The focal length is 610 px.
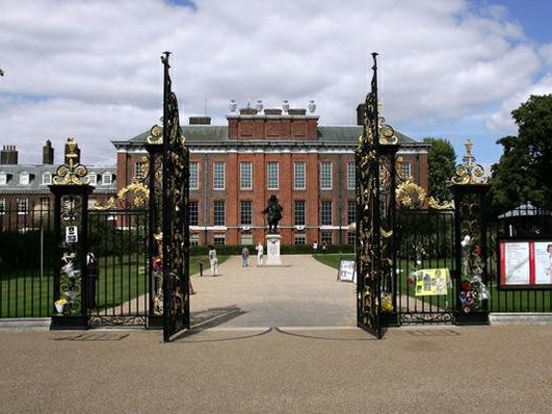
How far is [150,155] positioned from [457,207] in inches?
203

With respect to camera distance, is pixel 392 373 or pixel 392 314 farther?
pixel 392 314

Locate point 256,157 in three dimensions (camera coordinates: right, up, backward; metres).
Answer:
(-1.72, 4.31, -53.13)

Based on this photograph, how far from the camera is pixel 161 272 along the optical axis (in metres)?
10.0

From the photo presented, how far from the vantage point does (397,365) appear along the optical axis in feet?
22.9

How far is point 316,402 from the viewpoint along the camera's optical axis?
5492 mm

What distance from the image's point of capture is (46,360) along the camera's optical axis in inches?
290

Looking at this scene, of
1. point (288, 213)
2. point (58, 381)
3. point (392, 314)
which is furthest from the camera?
point (288, 213)

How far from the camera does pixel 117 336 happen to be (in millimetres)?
9080

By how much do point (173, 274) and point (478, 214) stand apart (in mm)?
5101

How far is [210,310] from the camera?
12.5 m

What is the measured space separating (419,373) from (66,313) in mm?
5873

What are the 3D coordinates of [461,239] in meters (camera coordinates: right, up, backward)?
(3.08, -0.54, -10.13)

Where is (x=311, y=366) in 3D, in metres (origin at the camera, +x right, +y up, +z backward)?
(0.40, -1.82, -6.93)

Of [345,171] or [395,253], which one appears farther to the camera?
[345,171]

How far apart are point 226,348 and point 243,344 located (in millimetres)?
362

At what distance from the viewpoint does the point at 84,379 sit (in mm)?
6408

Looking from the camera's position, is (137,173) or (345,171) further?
(345,171)

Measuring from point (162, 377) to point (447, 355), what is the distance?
3.51 meters

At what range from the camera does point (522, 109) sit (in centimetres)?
4208

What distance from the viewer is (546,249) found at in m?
10.2

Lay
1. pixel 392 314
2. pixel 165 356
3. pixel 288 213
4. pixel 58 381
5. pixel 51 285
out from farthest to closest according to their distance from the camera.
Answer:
pixel 288 213 → pixel 51 285 → pixel 392 314 → pixel 165 356 → pixel 58 381

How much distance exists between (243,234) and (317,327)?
43.2m
